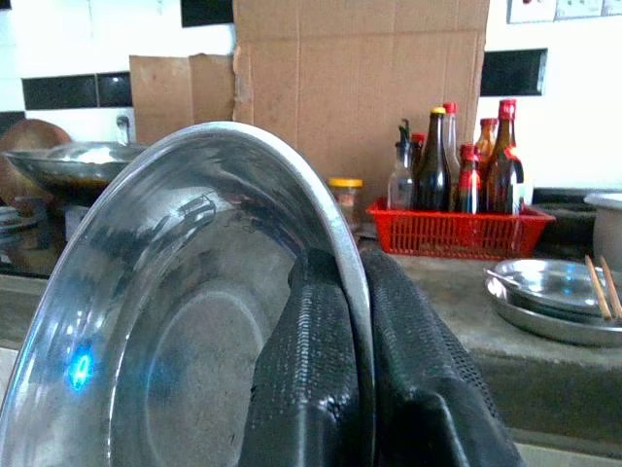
Operator: What depth does the camera see the bowl seen at (166, 361) at? A rough figure will do. Don't guess: give 'null' if it isn't shown.
Robot: roughly 163 mm
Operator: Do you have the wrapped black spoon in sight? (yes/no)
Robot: no
